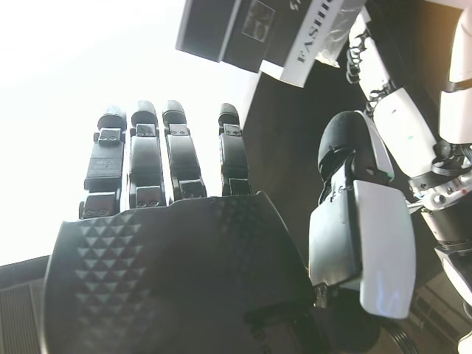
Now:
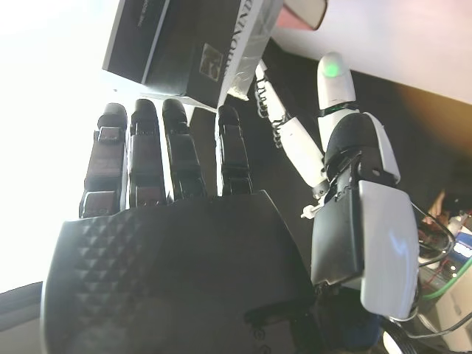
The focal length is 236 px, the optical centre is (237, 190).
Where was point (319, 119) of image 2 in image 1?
[443, 94]
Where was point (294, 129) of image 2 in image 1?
[399, 104]
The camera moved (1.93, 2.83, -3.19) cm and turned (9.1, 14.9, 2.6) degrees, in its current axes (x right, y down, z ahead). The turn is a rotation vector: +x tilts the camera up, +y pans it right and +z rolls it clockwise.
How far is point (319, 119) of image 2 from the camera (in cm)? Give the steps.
Match in image 1: (443, 94)
Lens distortion: too large to triangulate
Depth ≈ 26.6 cm
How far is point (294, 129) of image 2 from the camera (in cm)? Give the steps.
Match in image 1: (399, 104)
Lens distortion: too large to triangulate
Depth ≈ 31.5 cm
